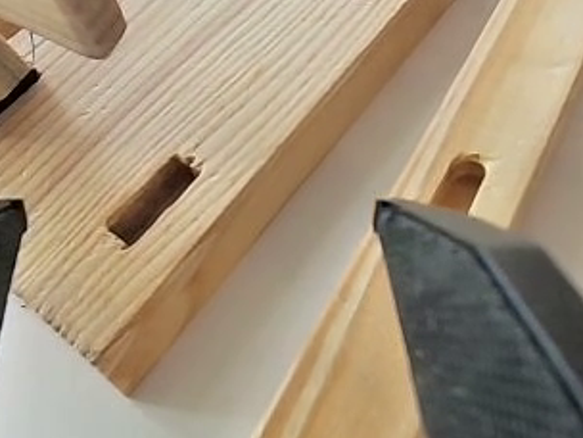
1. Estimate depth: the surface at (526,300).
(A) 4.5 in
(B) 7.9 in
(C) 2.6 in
C
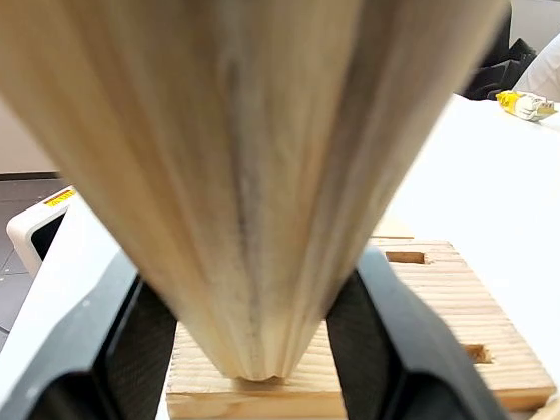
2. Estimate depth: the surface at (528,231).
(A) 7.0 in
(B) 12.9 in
B
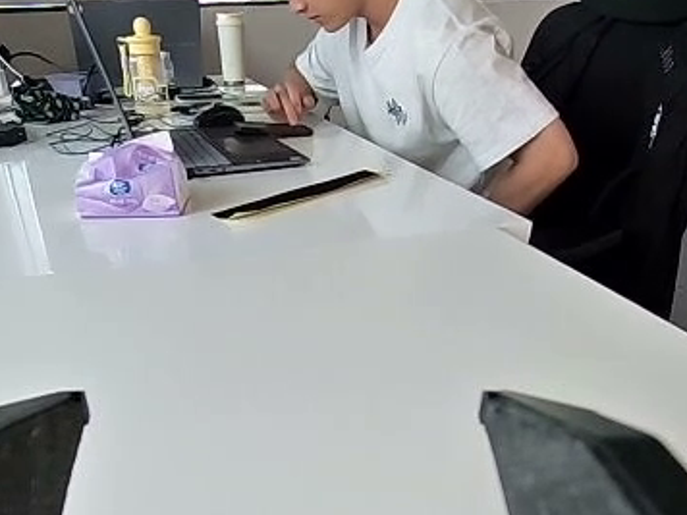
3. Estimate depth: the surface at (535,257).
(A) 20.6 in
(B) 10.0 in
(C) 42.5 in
A
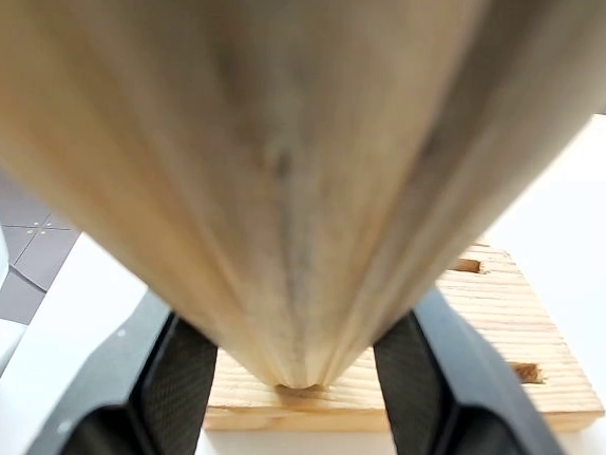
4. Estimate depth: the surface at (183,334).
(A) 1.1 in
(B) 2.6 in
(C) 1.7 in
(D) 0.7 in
B
